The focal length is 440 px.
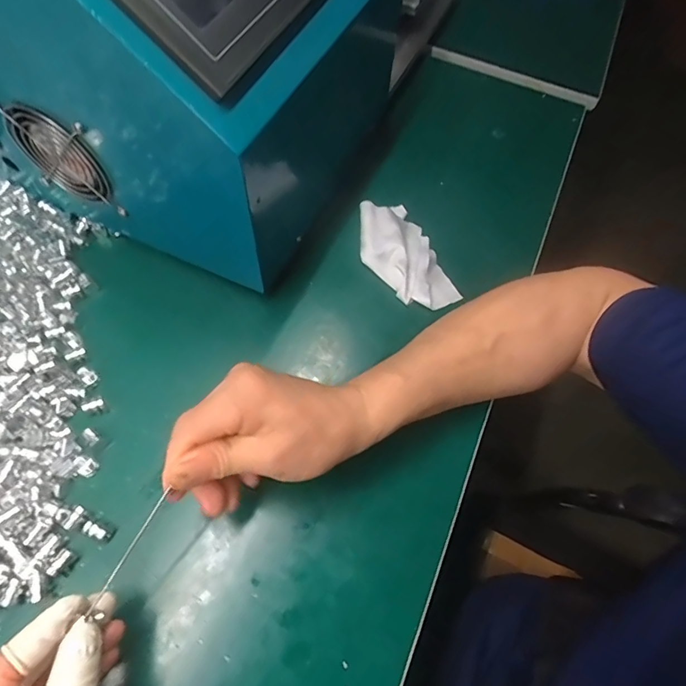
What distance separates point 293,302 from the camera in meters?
0.405

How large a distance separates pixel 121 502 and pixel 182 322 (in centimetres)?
15.1

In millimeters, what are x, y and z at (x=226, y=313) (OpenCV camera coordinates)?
(-104, -26, 395)

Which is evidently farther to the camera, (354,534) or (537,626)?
(537,626)

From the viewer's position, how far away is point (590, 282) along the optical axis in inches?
13.37

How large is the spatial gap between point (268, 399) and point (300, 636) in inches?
6.42

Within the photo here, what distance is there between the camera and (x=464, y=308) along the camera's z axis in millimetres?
342

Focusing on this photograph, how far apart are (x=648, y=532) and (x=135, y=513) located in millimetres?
545

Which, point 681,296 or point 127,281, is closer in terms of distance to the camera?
point 681,296

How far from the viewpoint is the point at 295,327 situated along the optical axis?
400mm

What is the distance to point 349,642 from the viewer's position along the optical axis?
289 millimetres

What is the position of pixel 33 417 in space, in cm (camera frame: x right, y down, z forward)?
(-22.7, 5.5, 32.4)

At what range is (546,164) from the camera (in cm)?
62.9

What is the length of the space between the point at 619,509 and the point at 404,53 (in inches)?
25.75

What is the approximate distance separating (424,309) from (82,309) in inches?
11.95

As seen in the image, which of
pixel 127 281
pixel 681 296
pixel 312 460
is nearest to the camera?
pixel 312 460

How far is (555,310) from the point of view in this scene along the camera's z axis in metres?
0.326

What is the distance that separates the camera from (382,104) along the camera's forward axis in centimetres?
51.6

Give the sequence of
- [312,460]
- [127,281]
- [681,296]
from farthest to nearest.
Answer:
[127,281]
[681,296]
[312,460]

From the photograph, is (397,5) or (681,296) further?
(397,5)

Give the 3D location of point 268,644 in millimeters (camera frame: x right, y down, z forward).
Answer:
(-48, 195, 287)

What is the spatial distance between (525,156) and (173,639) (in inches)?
27.61

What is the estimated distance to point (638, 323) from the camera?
0.988ft
